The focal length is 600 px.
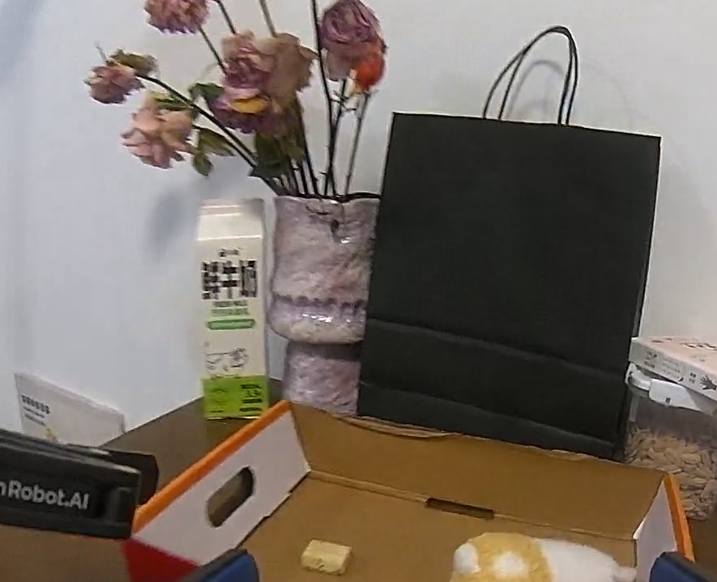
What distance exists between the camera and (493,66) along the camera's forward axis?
600 mm

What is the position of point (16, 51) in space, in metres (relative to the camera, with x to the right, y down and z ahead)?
(-0.748, -0.550, 1.081)

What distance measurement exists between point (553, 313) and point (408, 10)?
1.283ft

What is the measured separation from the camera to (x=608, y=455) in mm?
478

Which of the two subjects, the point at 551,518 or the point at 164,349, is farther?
the point at 164,349

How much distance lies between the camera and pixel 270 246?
0.646m

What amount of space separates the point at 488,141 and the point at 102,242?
722 mm

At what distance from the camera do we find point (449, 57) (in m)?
0.623

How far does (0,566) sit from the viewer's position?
371mm

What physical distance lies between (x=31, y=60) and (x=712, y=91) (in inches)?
46.82

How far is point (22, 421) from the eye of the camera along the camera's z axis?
124.8cm

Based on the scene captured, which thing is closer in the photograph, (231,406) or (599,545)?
(599,545)

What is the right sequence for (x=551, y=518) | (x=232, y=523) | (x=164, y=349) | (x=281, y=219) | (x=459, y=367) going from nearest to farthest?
1. (x=232, y=523)
2. (x=551, y=518)
3. (x=459, y=367)
4. (x=281, y=219)
5. (x=164, y=349)

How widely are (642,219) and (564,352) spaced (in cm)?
13.3

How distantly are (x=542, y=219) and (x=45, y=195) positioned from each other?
96.1cm

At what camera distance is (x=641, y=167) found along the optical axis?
1.413ft

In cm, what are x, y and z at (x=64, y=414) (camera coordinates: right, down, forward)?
(-61.7, 22.3, 112.7)

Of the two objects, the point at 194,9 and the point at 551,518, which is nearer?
the point at 551,518

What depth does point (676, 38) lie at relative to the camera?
1.634 ft

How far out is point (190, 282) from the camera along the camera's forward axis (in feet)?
2.869

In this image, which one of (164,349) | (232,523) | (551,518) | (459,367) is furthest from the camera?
(164,349)

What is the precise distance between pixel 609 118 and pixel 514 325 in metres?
0.237

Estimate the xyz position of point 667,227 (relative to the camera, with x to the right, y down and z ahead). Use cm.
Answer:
(29.5, -7.3, 53.1)
